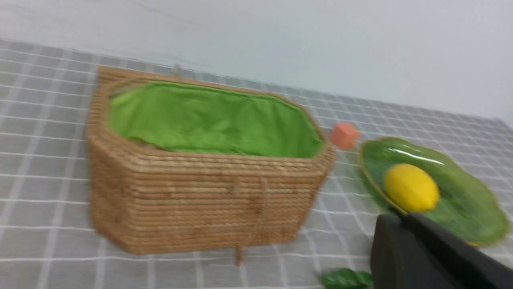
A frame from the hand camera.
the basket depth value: 36.9 cm
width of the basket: 24.4 cm
